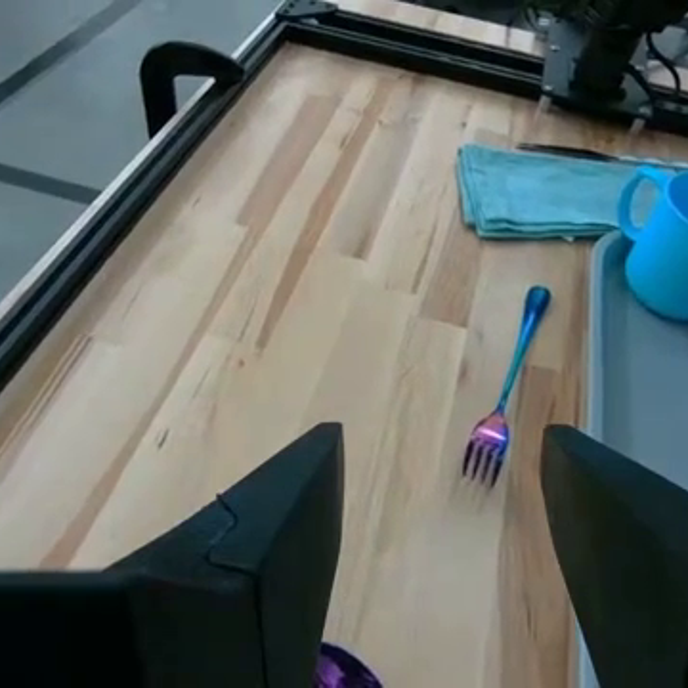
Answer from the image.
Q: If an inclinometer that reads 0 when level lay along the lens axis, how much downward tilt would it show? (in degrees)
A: 50°
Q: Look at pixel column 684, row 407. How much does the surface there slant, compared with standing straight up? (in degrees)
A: 89°
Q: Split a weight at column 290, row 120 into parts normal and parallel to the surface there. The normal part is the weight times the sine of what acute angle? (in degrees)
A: 90°
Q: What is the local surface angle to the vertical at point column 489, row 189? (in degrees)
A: 85°
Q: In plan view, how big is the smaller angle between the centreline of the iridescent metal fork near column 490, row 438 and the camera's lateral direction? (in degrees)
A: 67°
